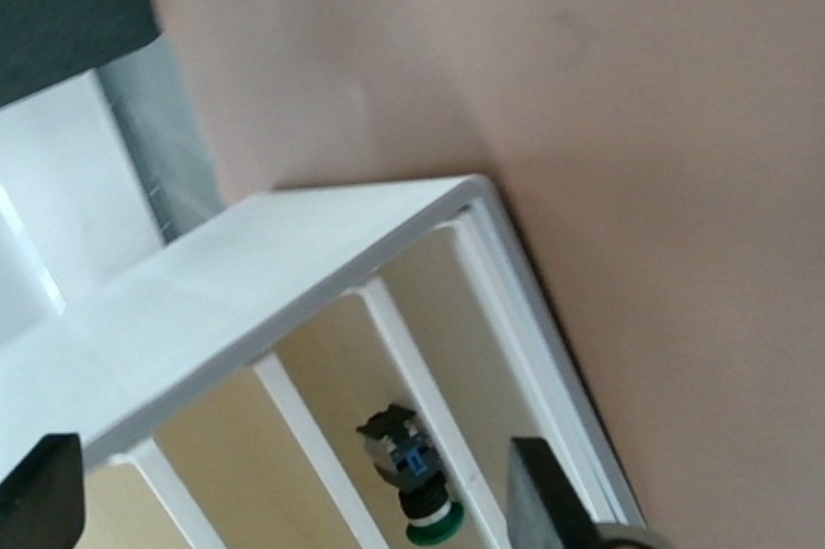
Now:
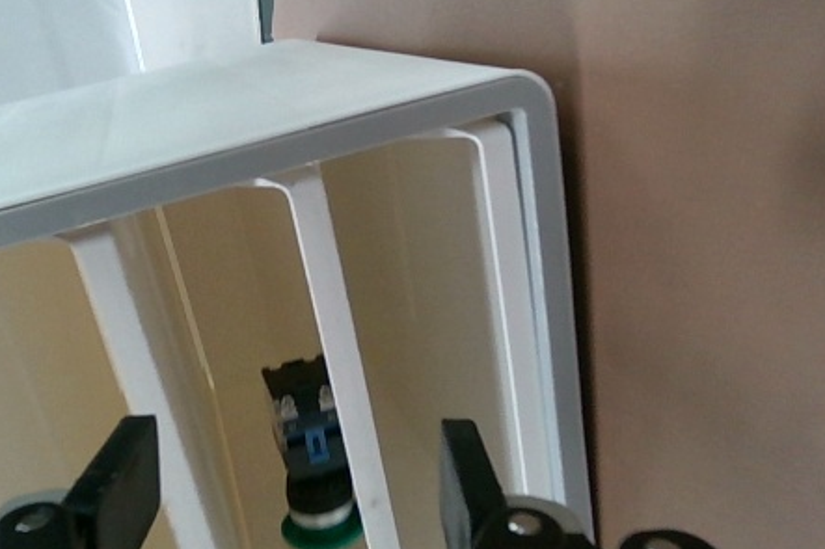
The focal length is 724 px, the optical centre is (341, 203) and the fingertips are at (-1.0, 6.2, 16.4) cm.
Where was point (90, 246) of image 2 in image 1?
[263, 363]
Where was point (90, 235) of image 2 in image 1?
[262, 356]
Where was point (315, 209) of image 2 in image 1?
[381, 297]
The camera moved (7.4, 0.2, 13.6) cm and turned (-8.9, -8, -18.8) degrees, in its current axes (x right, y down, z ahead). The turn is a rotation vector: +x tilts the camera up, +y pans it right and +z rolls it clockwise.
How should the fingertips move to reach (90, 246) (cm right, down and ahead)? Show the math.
Same point in image 1: (263, 363)
Lens distortion: small
With the camera's turn undone = (263, 363) rotated by (8.9, 8, 18.8) degrees = (335, 233)
Parallax in x = 335 - 90 = 245 px
Pixels from centre = 335 - 341 = -6 px
Depth = (focal length × move right - pixels from centre × move ahead) / parallax = (724 × 7.4 - (-6) × 13.6) / 245 = (5357.6 - (-81.6)) / 245 = 5439.2 / 245 = 22.2 cm
Right of the camera = (x - centre x) × depth / focal length = (90 - 341) × 22.2 / 724 = -7.7 cm
Down from the camera = (y - centre y) × depth / focal length = (246 - 203) × 22.2 / 724 = 1.3 cm
From the fingertips = (right, down, depth) - fingertips = (-7.7, 1.3, 22.2) - (-1.0, 6.2, 16.4) = (-6.7, -4.9, 5.8) cm
Between the fingers? no
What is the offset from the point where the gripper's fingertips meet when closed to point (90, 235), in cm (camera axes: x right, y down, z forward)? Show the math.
Same point in image 1: (262, 356)
Lens distortion: small
With the camera's turn undone = (262, 356) rotated by (8.9, 8, 18.8) degrees = (337, 226)
Parallax in x = 337 - 90 = 247 px
Pixels from centre = 337 - 341 = -4 px
Depth = (focal length × move right - pixels from centre × move ahead) / parallax = (724 × 7.4 - (-4) × 13.6) / 247 = (5357.6 - (-54.4)) / 247 = 5412 / 247 = 21.9 cm
Right of the camera = (x - centre x) × depth / focal length = (90 - 341) × 21.9 / 724 = -7.6 cm
Down from the camera = (y - centre y) × depth / focal length = (235 - 203) × 21.9 / 724 = 1.0 cm
From the fingertips = (right, down, depth) - fingertips = (-7.6, 1.0, 21.9) - (-1.0, 6.2, 16.4) = (-6.6, -5.2, 5.5) cm
Between the fingers? no
